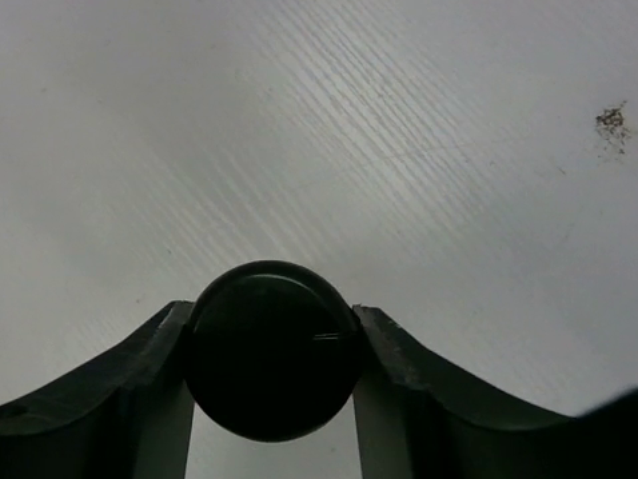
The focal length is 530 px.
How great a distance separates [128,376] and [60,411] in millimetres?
18

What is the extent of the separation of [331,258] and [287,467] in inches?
3.50

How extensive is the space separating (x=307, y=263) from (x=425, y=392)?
14.2 cm

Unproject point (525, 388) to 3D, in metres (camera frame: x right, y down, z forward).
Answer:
(0.080, 0.058, 0.211)

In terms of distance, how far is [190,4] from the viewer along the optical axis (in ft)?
0.776

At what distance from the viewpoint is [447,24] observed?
22.5 centimetres

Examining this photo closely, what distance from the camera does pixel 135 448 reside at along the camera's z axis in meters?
0.081

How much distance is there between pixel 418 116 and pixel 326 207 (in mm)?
54

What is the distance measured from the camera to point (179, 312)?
12.9cm

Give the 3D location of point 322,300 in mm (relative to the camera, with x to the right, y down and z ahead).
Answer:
(1, 14, 121)

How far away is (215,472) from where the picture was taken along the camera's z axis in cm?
21.9

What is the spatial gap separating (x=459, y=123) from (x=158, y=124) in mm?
131

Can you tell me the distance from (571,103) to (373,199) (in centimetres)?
8.7

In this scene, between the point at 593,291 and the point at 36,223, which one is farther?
the point at 36,223

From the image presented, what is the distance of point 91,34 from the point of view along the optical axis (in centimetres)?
24.0

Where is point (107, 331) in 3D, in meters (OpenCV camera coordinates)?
(-0.095, 0.041, 0.228)

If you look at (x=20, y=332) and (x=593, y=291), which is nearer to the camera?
(x=593, y=291)

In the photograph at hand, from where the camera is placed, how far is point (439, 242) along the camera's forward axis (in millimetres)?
218

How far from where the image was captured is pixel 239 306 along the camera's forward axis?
119 mm

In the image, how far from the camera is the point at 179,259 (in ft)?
0.747

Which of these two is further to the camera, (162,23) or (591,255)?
(162,23)
